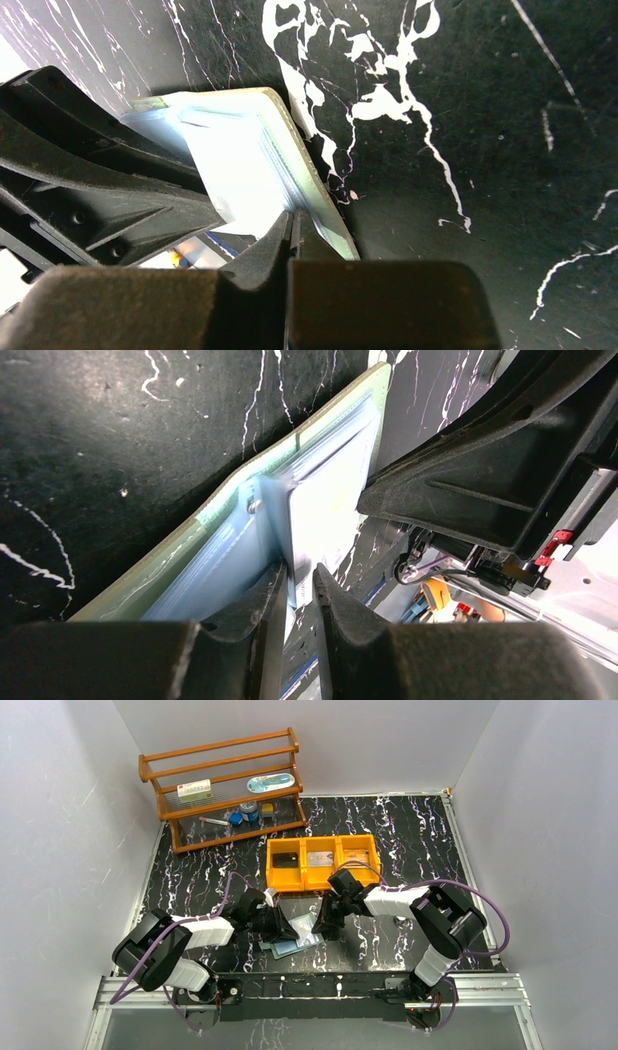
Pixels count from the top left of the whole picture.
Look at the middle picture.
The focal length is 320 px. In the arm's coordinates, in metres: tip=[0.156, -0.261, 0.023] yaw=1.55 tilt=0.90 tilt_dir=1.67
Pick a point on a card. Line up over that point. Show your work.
Card: pixel (328, 503)
Going straight down, the gripper lands at: (283, 555)
Offset right in the image ~ 0.012 m
Offset up in the image ~ 0.032 m
Image right, in the arm's axes = (cos(yaw), sin(yaw)) = (cos(1.55), sin(1.55)) = (0.021, 1.000)
Image up, in the arm's axes = (-sin(yaw), cos(yaw)) = (-1.000, 0.021)
Move = offset right * image right + offset up * image up = 0.012 * (0.021, 1.000) + 0.032 * (-1.000, 0.021) = (-0.032, 0.013) m
Target = tip + move = (0.156, -0.261) + (-0.032, 0.013) = (0.124, -0.248) m
Length of the move = sqrt((-0.032)**2 + 0.013**2) = 0.035 m
Lined up before moving (within 0.02 m)? 0.035 >= 0.02, so no
